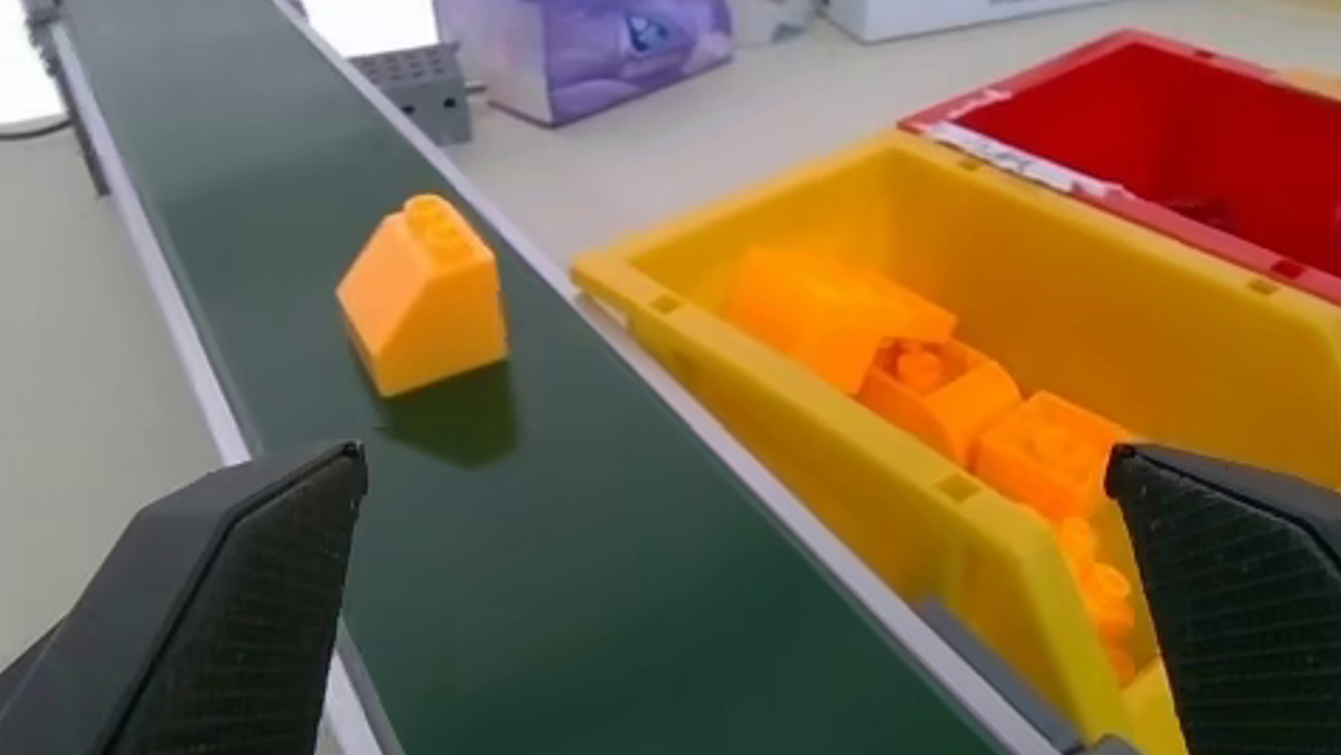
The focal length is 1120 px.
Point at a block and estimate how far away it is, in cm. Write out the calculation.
Location: (422, 295)
Endpoints: (394, 213), (450, 376)
Size in pixels = √((450 - 394)² + (376 - 213)²) = 172 px
True size ≈ 3.9 cm
Depth = focal length · true size / size in pixels = 1120 · 3.9 / 172 = 25.4 cm
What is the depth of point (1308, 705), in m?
0.074
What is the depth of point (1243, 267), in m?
0.265
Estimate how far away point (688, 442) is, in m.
0.226
